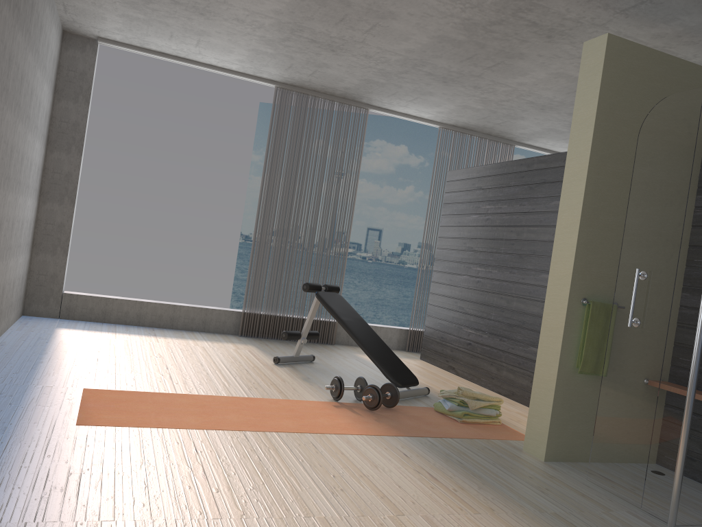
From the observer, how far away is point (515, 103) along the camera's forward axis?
6.02m

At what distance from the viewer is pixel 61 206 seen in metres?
5.94

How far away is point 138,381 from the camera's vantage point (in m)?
4.01

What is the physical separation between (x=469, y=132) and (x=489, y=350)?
9.72 feet

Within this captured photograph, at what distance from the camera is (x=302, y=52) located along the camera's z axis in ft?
17.8

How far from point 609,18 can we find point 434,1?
112 cm

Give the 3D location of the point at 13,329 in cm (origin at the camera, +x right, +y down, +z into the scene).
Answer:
(-286, 55, 515)

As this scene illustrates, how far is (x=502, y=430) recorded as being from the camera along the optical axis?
13.5 feet

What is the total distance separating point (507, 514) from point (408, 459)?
0.68m

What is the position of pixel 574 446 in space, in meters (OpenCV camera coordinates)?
(1.33, 1.09, 3.61)

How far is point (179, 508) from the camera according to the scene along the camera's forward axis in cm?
224

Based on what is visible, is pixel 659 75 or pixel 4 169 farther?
pixel 4 169

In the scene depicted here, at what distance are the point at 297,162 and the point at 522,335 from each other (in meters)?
3.07

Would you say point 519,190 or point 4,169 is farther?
point 519,190

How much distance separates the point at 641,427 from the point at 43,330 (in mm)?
4707

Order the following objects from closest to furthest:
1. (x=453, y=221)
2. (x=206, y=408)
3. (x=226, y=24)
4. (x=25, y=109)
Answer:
1. (x=206, y=408)
2. (x=25, y=109)
3. (x=226, y=24)
4. (x=453, y=221)

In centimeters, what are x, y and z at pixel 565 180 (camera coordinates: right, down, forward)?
(130, -50, 369)

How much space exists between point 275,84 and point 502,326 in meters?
3.45

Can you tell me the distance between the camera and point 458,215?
650 cm

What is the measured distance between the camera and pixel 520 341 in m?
5.26

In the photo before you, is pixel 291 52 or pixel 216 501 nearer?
pixel 216 501

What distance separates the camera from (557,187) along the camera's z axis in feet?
16.7

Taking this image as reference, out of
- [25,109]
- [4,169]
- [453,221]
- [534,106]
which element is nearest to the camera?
[4,169]
